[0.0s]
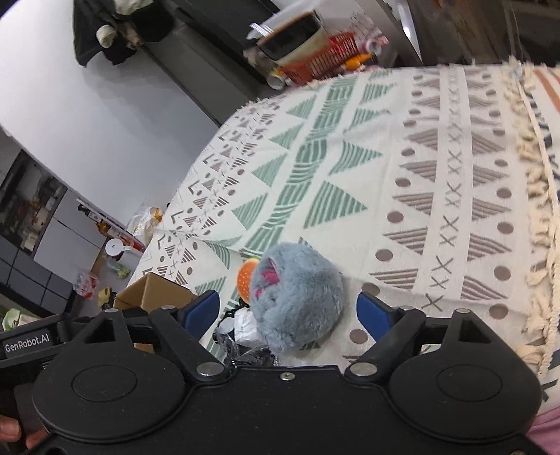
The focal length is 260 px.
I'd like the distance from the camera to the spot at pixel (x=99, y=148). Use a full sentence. The range from the camera to the spot at pixel (x=99, y=148) is 112.0 centimeters.
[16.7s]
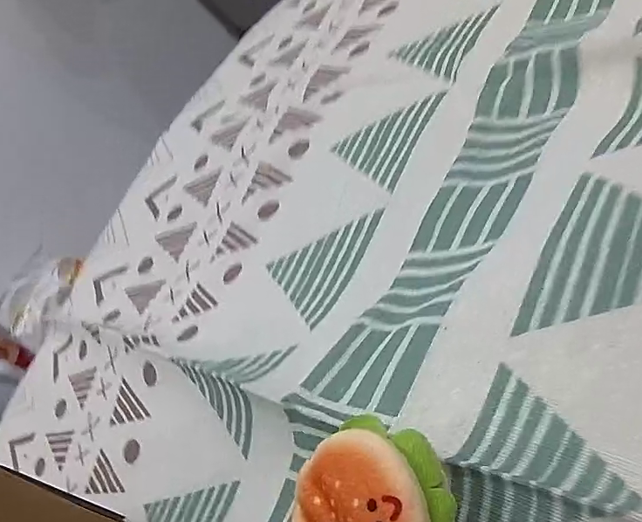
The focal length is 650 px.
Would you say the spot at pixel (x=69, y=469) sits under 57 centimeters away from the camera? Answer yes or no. Yes
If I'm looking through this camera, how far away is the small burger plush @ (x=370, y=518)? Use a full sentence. In this image, the depth of the small burger plush @ (x=370, y=518) is roughly 13.1 centimeters.
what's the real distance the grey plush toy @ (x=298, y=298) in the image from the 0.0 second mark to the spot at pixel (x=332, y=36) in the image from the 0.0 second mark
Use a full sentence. The vector from the grey plush toy @ (x=298, y=298) in the image from the 0.0 second mark to the spot at pixel (x=332, y=36) in the image from the 0.0 second mark has a length of 61.2 centimeters.
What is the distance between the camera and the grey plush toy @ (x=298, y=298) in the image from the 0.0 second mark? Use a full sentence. The camera sees the grey plush toy @ (x=298, y=298) in the image from the 0.0 second mark at a depth of 20.6 centimeters.
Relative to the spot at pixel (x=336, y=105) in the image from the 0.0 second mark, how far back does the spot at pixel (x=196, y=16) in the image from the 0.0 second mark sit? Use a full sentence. The depth of the spot at pixel (x=196, y=16) in the image from the 0.0 second mark minus the depth of the spot at pixel (x=336, y=105) in the image from the 0.0 second mark comes out to 8.9 centimeters.
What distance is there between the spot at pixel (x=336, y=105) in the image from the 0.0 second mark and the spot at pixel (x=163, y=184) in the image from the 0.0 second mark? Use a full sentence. The spot at pixel (x=336, y=105) in the image from the 0.0 second mark and the spot at pixel (x=163, y=184) in the image from the 0.0 second mark sit about 132.5 centimeters from each other.
